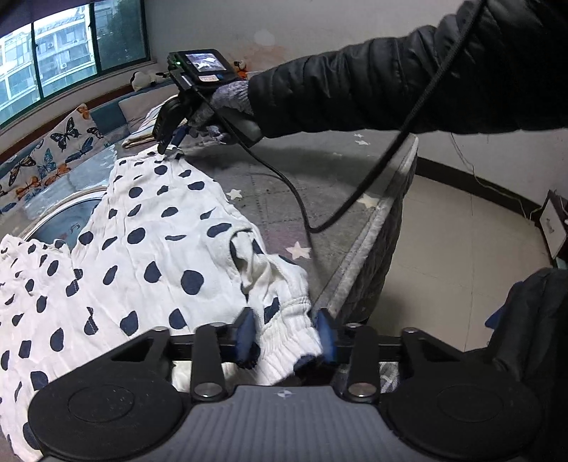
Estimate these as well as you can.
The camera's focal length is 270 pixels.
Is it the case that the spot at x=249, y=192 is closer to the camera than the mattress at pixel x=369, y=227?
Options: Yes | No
No
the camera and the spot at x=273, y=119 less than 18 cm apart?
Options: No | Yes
No
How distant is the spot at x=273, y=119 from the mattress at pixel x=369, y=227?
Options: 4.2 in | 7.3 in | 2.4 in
7.3 in
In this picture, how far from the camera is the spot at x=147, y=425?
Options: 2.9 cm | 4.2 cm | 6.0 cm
4.2 cm
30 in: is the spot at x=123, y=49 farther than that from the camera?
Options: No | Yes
Yes
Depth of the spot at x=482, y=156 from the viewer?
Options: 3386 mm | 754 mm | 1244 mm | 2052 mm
1244 mm
